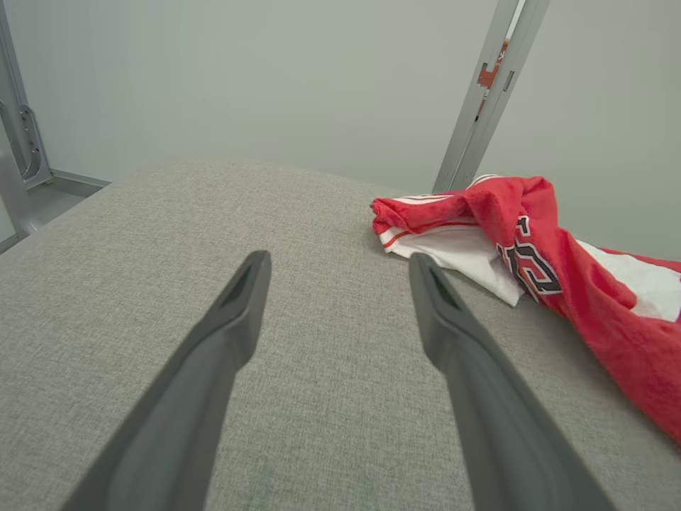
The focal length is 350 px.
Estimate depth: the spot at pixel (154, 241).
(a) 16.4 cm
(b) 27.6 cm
b
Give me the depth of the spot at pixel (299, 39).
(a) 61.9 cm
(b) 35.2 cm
a
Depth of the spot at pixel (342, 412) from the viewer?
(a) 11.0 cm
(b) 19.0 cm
b
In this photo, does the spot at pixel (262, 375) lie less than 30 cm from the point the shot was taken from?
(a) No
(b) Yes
b
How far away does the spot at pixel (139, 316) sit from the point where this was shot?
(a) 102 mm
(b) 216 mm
b
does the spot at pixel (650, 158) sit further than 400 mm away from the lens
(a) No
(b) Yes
b
